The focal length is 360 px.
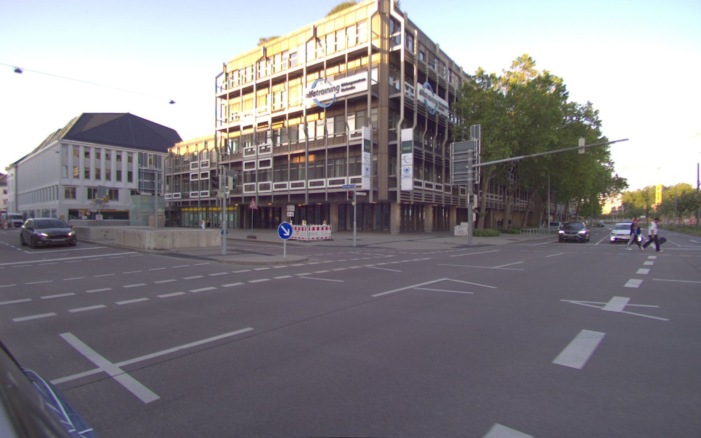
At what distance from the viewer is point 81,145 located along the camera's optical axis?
189 ft

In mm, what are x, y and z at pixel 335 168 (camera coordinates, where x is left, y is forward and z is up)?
(937, 35211, 4607)

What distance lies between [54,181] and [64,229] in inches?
1964

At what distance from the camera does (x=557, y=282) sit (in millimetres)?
8440

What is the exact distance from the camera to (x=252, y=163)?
1673 inches

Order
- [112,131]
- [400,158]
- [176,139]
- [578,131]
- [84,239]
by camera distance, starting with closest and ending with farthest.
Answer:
1. [84,239]
2. [400,158]
3. [578,131]
4. [112,131]
5. [176,139]

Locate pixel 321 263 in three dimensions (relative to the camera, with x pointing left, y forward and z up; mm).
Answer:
(803, 12536, -1519)

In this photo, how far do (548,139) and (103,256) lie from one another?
3310 cm

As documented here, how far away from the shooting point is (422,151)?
35.4 metres

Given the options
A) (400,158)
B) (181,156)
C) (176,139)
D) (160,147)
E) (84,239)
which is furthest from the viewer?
(176,139)

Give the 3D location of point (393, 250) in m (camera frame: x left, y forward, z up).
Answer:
(-2.60, 19.56, -1.70)

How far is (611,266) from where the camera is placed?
1191 centimetres

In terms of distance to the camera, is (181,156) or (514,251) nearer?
(514,251)

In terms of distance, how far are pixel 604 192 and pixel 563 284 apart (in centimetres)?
8742

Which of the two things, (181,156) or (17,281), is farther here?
(181,156)

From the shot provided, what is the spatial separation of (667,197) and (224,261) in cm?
9531

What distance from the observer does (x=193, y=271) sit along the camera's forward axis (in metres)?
10.3

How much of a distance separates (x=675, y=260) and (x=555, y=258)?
13.2 ft

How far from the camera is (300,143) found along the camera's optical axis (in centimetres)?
3766

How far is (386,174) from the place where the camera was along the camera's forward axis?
32006 mm

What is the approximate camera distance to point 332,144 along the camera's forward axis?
35.1 meters

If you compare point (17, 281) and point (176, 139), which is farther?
point (176, 139)

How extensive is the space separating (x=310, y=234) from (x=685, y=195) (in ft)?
211
